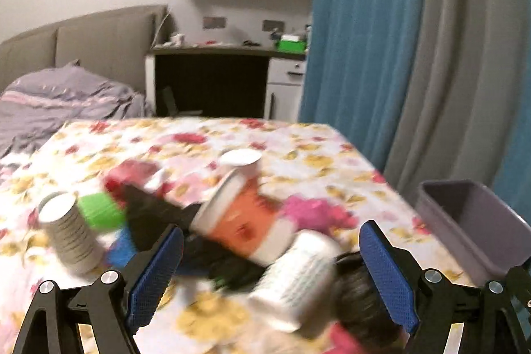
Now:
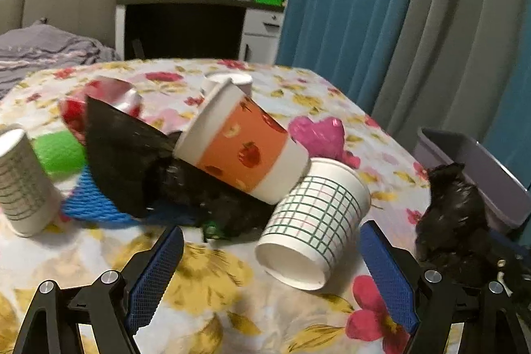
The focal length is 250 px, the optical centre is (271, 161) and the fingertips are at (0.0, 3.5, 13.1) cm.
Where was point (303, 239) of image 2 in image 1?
[285, 294]
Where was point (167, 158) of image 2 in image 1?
[186, 229]
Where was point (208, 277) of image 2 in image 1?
[215, 316]
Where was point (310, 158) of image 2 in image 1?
[295, 232]
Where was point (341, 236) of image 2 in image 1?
[316, 293]
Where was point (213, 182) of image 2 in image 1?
[221, 249]
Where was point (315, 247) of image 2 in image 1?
[293, 300]
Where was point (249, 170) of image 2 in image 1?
[245, 243]
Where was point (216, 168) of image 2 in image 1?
[221, 240]
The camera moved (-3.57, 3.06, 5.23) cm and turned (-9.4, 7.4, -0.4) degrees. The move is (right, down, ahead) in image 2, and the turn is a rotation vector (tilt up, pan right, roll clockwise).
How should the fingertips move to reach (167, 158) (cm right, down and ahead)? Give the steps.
Match in image 1: (186, 229)
Lens distortion: too large to triangulate
Depth by eye ≈ 17.3 cm
Right of the camera ≈ -7.6 cm
Down from the camera ≈ -0.2 cm
From the fingertips = (right, down, depth) − fingertips = (-7.6, -0.2, 17.3) − (0.0, 3.5, 13.1) = (-7.6, -3.7, 4.2) cm
Between the fingers? no
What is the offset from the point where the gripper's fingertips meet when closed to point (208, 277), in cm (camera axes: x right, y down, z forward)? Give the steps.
Match in image 1: (215, 316)
Lens distortion: too large to triangulate
Depth by eye ≈ 15.6 cm
Right of the camera ≈ -4.4 cm
Down from the camera ≈ 8.1 cm
From the fingertips = (right, down, depth) − fingertips = (-4.4, 8.1, 15.6) − (0.0, 3.5, 13.1) = (-4.4, 4.6, 2.5) cm
Between the fingers? no
